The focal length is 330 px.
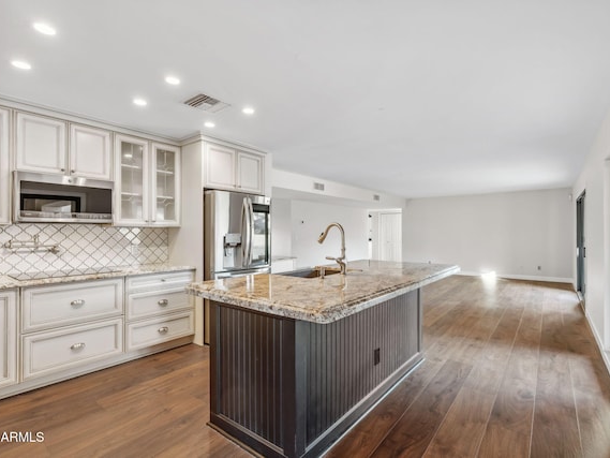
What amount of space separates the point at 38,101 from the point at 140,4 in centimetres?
180

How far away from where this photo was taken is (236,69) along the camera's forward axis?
225 centimetres

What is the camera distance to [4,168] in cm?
270

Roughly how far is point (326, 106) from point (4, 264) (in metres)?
3.17

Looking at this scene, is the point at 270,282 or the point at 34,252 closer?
the point at 270,282

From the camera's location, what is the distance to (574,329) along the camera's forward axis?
4.09 meters

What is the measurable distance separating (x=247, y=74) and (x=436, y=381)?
2860mm

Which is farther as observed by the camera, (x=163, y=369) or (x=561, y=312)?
(x=561, y=312)

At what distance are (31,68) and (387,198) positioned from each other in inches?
318

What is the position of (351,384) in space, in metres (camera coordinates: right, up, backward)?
(0.30, -1.02, -2.15)

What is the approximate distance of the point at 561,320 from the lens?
4555mm

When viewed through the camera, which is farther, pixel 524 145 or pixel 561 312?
pixel 561 312

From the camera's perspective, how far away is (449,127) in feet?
11.1

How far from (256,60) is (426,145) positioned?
8.78 ft

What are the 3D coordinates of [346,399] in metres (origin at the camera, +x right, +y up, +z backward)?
(0.27, -1.10, -2.10)

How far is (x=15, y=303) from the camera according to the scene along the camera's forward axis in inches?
101

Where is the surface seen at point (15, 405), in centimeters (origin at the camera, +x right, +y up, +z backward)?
(-214, -131, -245)

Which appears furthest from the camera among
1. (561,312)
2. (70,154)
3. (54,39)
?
(561,312)

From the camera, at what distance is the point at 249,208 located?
3880 millimetres

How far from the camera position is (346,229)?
32.5ft

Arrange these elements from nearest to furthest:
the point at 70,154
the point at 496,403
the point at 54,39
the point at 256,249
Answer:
the point at 54,39 → the point at 496,403 → the point at 70,154 → the point at 256,249

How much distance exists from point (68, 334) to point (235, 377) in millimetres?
1799

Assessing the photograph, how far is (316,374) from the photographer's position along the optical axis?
1863mm
